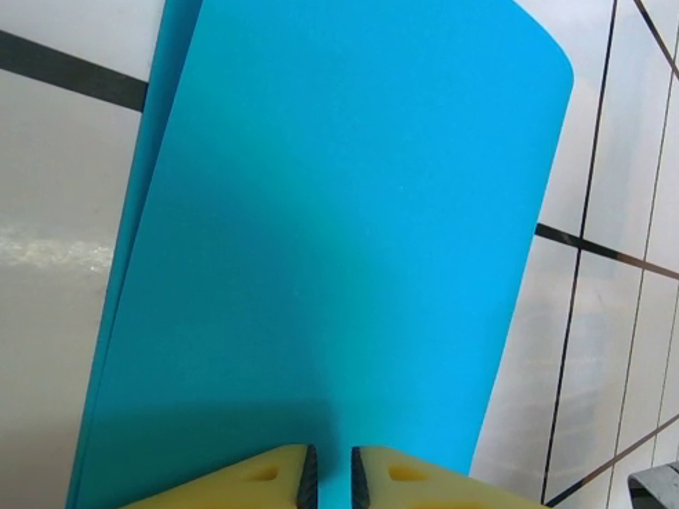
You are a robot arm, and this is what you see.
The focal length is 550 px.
the teal paper at pixel x=345, y=195 depth along approach from the jaw tips ... 1.0 inches
sideways and up-down TCP shift to the teal paper at pixel x=345, y=195 ... right 0.1 inches, up 1.6 inches
